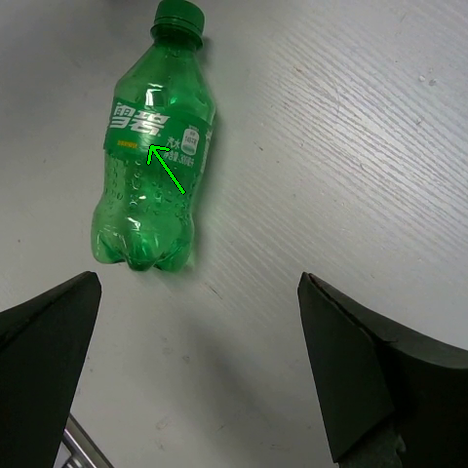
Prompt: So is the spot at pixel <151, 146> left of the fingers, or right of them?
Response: Left.

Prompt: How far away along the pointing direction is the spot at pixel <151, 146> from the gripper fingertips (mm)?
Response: ~88 millimeters.

